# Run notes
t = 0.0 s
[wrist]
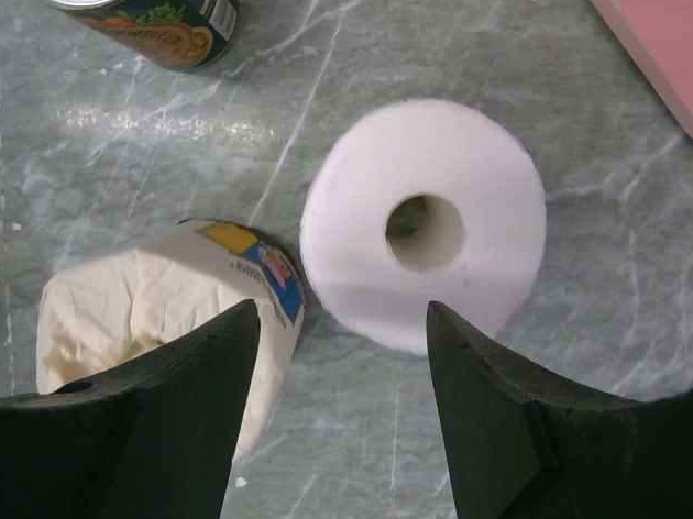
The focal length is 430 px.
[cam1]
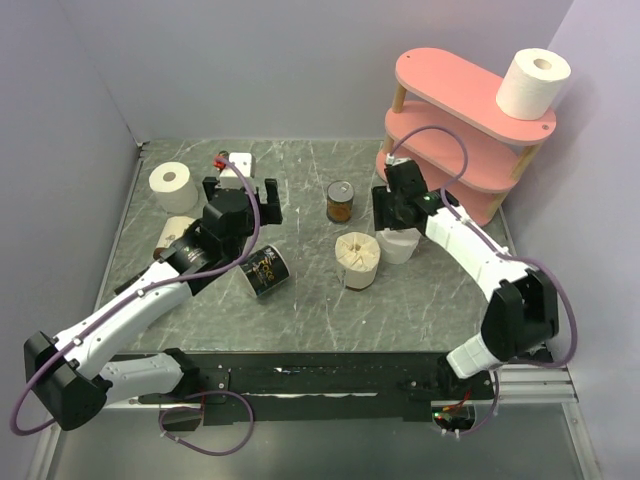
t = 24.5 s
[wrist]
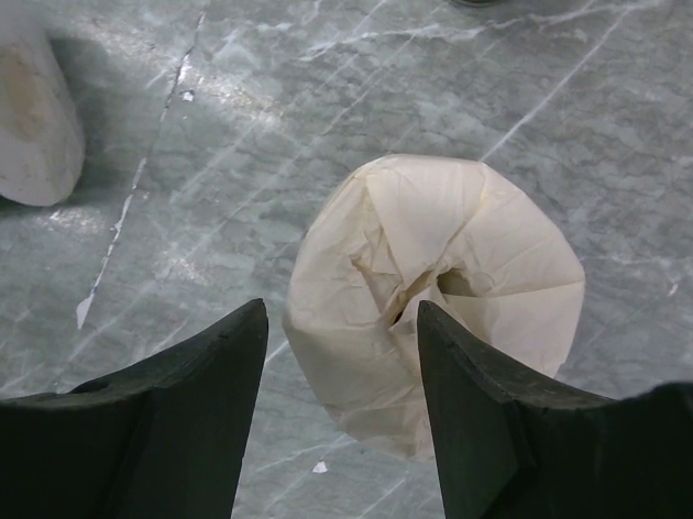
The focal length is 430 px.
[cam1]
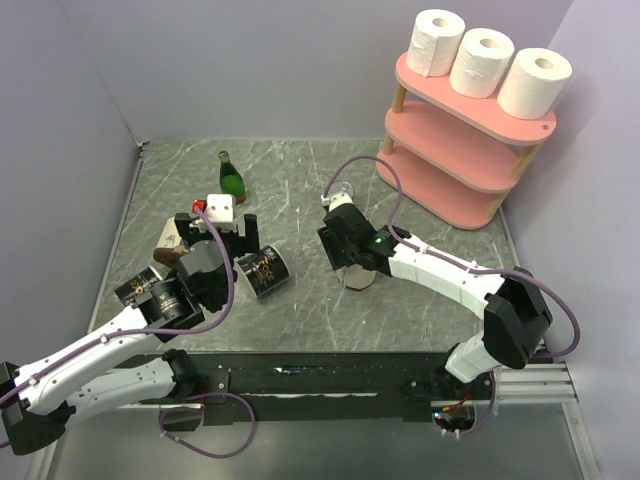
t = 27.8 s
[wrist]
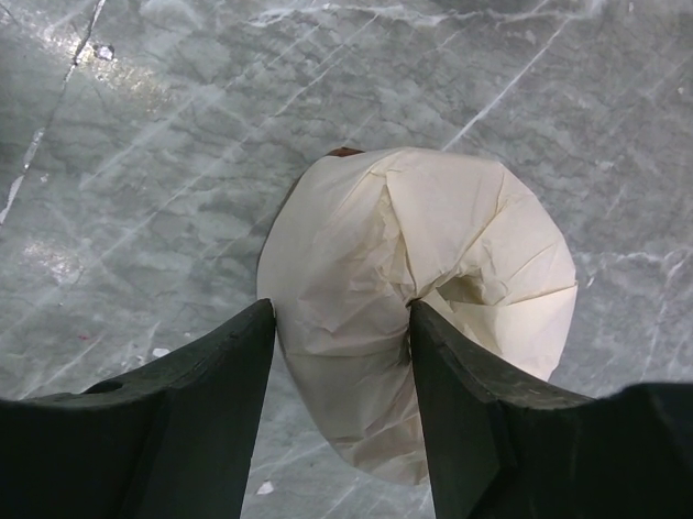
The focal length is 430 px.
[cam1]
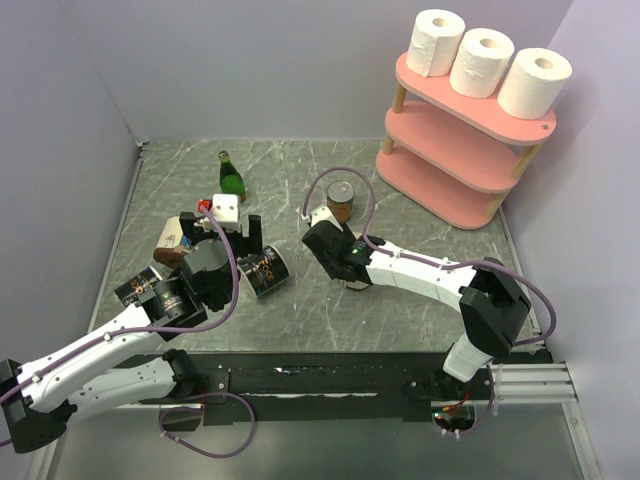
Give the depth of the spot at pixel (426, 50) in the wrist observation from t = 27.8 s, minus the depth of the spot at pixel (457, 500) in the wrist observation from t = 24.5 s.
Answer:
14.6 cm
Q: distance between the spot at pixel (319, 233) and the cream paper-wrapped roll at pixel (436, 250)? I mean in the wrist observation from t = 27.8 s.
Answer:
3.6 cm
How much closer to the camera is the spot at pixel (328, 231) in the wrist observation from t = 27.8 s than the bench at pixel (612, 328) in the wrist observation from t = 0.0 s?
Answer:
17.2 cm
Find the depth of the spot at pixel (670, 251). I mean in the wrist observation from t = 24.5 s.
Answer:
27.7 cm
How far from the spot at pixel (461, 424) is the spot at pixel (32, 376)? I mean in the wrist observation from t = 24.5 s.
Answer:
28.0 cm
